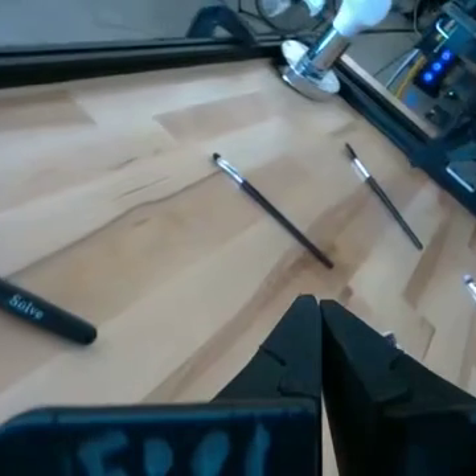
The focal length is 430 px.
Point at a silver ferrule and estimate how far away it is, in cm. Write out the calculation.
Position in the image: (331, 45)
Edge pixels: (305, 74), (340, 34)
Apparent size = sqrt((340 - 305)**2 + (74 - 34)**2) = 53 px
Actual size ~ 6.4 cm
Distance from the camera = focal length * actual size / apparent size = 430 * 6.4 / 53 = 51.9 cm
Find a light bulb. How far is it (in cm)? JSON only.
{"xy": [352, 25], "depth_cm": 52.2}
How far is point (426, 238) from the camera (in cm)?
48.3
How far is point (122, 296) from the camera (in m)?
0.245
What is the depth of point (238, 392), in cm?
6.2
